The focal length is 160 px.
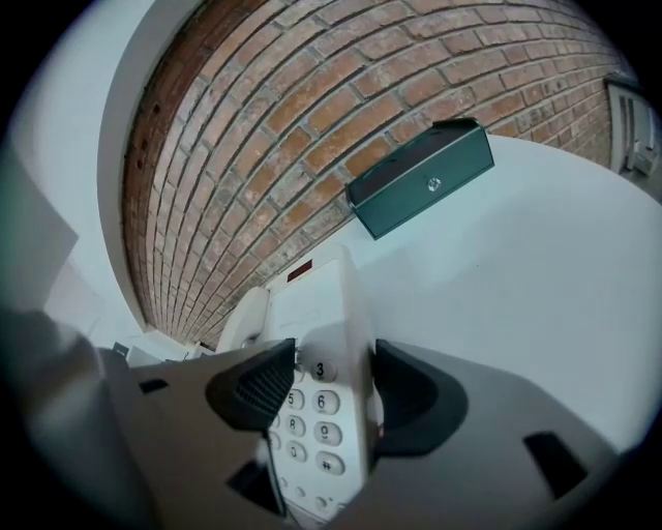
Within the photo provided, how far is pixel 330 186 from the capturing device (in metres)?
0.34

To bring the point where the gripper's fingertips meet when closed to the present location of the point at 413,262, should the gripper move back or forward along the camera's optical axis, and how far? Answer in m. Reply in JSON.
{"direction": "forward", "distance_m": 0.092}

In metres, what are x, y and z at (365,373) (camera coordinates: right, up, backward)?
(0.019, -0.061, -0.079)

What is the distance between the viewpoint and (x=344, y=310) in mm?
98

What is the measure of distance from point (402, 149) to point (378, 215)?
177 millimetres

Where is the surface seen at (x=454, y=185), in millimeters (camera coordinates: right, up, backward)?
(185, 123, -188)

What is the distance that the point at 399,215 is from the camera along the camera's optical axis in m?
0.23

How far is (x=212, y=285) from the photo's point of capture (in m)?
0.59

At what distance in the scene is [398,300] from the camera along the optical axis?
185mm

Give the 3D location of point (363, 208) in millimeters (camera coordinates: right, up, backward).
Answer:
(46, 87, -225)

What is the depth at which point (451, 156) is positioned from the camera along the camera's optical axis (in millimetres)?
162

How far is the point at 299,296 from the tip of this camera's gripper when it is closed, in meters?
0.04

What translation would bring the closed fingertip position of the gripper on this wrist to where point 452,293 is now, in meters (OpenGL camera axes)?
(0.135, 0.024, -0.036)

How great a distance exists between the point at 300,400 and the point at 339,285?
85mm

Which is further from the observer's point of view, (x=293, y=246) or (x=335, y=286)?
(x=293, y=246)

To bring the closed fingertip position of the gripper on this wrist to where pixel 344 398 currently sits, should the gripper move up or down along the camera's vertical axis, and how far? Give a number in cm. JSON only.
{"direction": "down", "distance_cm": 1.9}

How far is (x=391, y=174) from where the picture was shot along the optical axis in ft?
0.70

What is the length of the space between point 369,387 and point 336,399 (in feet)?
0.07

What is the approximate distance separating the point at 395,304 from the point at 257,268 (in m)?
0.47

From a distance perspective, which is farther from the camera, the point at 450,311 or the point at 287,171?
the point at 287,171

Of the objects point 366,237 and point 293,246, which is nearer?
point 366,237

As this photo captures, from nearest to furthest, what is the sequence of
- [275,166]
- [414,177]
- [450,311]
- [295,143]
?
1. [450,311]
2. [414,177]
3. [295,143]
4. [275,166]

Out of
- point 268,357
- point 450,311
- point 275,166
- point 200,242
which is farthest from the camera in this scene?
point 200,242

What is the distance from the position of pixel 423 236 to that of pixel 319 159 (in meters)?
0.26

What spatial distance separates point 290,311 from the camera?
122mm

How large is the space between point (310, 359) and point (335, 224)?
1.143 ft

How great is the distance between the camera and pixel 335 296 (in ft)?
0.34
